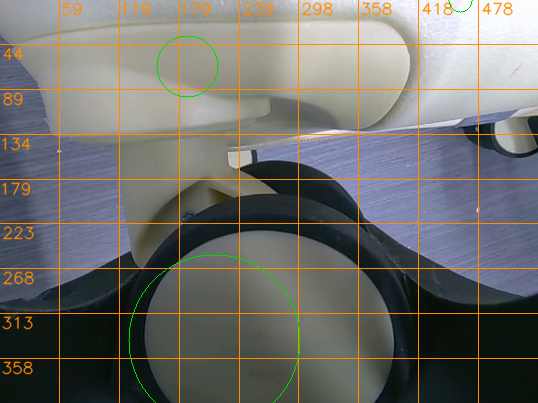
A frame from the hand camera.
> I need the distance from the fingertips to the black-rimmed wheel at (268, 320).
7.6cm
